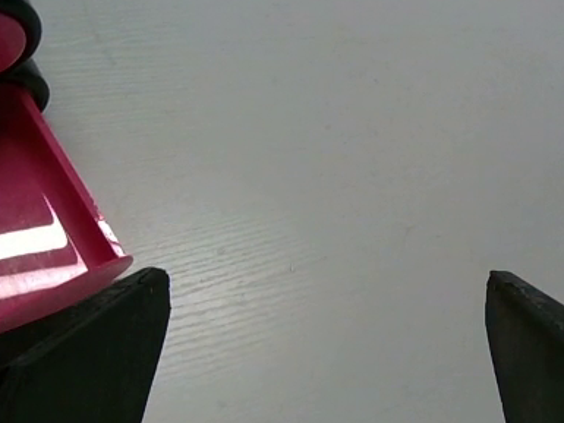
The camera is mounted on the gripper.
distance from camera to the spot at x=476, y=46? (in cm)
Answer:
Estimated at 53.9 cm.
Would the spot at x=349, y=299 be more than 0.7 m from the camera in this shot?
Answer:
No
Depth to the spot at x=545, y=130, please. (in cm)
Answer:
Somewhere near 52.1 cm.
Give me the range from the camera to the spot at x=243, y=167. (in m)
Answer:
Close to 0.415 m.
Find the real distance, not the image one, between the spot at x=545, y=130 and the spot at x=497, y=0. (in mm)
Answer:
roughly 156 mm
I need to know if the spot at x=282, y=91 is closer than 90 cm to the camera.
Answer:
Yes
